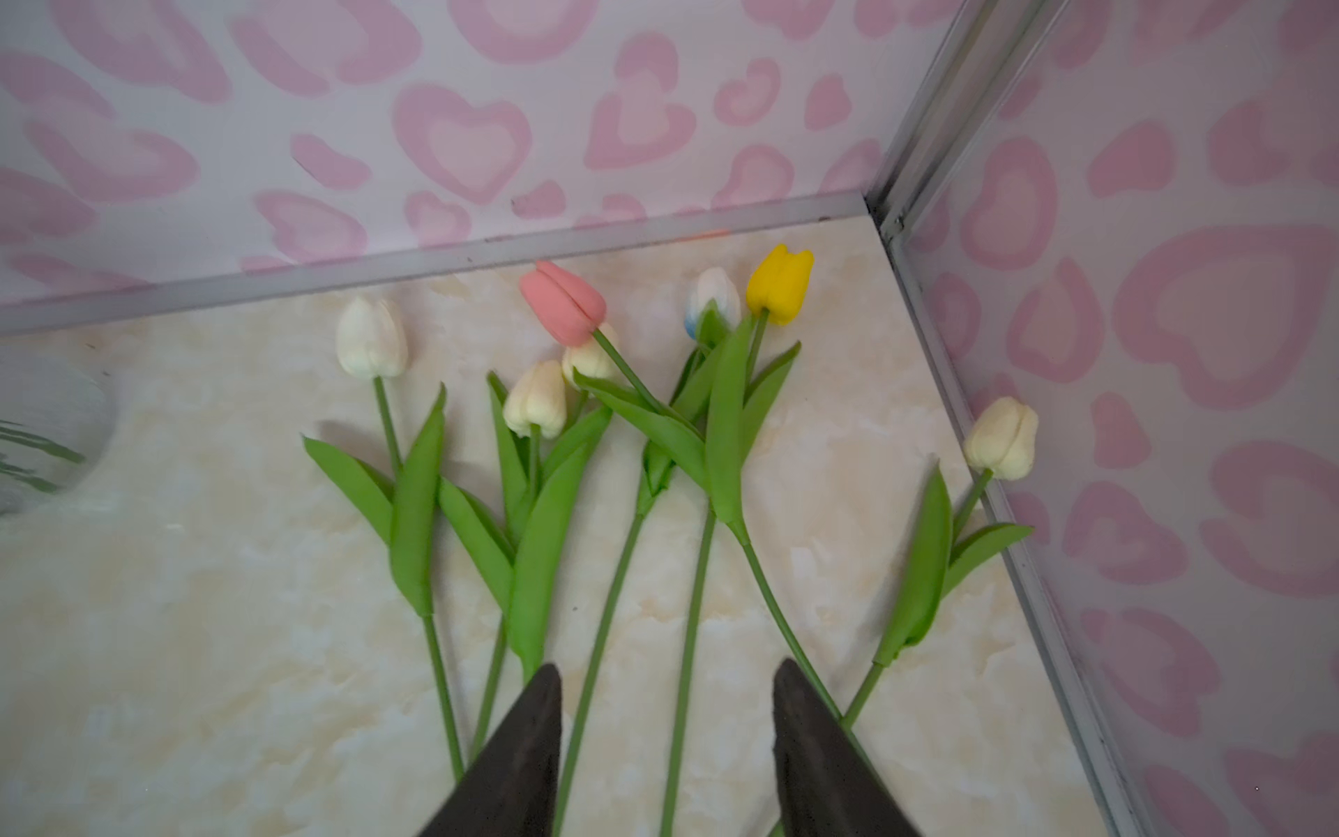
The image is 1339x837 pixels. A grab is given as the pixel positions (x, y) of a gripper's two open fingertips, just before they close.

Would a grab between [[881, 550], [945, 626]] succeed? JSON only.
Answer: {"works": true}

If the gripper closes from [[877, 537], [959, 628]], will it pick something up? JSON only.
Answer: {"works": true}

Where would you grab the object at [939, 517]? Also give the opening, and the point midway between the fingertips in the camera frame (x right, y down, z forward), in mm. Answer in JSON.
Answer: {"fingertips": [[870, 534], [969, 632]], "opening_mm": 63, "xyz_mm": [133, 79, 246]}

